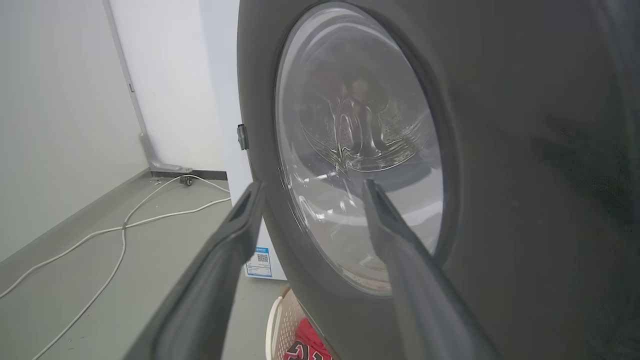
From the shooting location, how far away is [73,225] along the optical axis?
0.90m

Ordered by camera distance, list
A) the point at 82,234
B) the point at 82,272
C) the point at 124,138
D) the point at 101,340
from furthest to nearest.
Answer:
the point at 124,138, the point at 82,234, the point at 82,272, the point at 101,340

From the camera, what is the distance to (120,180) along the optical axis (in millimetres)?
1080

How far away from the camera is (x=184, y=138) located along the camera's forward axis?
118.3 cm

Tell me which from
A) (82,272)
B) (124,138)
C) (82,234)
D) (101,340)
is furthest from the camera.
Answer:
(124,138)

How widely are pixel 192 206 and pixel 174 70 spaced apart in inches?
23.25

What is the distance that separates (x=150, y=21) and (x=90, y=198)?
0.75 m

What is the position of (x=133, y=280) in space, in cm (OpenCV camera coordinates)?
(-55.5, 32.3, 72.0)

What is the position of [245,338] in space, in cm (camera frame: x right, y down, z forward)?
(-17.0, 39.0, 57.0)

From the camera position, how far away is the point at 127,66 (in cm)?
104.8

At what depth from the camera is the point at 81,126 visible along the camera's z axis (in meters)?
0.89

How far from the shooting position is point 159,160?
1.25 metres

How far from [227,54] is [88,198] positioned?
0.97m

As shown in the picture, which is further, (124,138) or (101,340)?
(124,138)

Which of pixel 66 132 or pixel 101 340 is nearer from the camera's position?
pixel 101 340

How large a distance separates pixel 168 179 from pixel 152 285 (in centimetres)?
69.7

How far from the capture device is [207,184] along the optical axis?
1.23 metres

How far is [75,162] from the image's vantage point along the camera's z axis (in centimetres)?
87.6

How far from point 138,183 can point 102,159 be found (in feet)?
0.85

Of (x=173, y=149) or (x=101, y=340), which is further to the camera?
(x=173, y=149)

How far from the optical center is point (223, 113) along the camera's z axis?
18.37 inches

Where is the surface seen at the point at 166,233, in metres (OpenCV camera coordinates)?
(-0.564, 0.225, 0.909)

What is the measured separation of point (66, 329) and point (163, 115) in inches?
34.57
